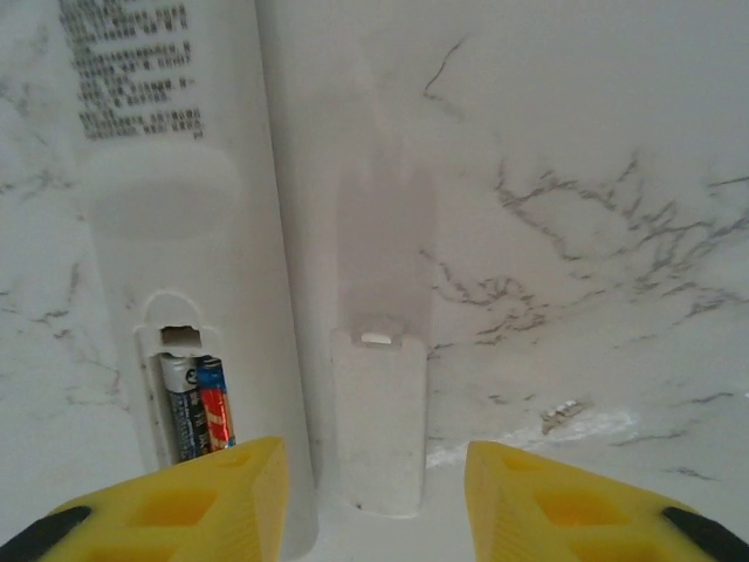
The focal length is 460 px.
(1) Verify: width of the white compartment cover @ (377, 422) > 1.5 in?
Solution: No.
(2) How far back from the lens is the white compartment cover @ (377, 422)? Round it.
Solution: About 0.13 m.
